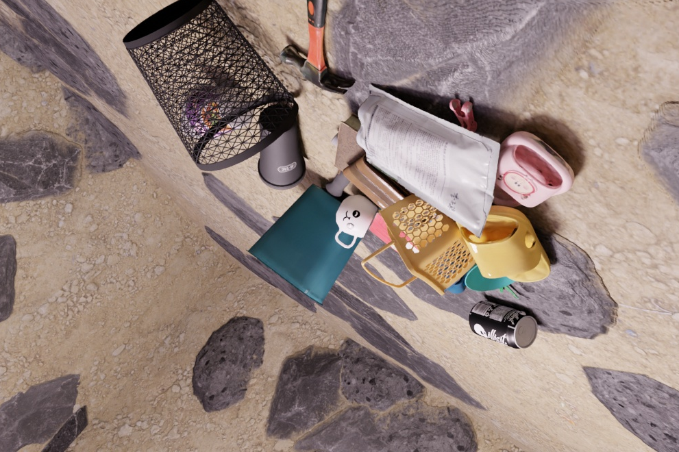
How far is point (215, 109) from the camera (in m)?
1.289
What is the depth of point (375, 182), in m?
1.090
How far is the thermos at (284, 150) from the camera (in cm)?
132.8
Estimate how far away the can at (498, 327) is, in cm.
137.5
